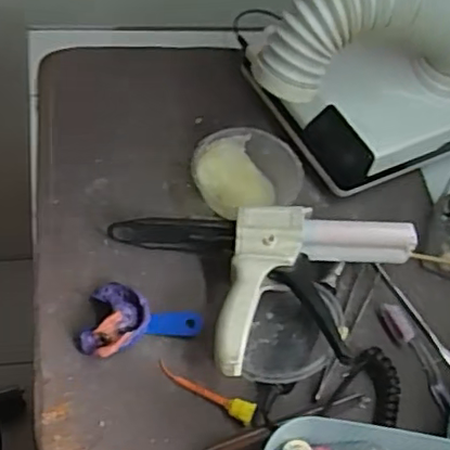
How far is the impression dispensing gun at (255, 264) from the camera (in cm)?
55.0
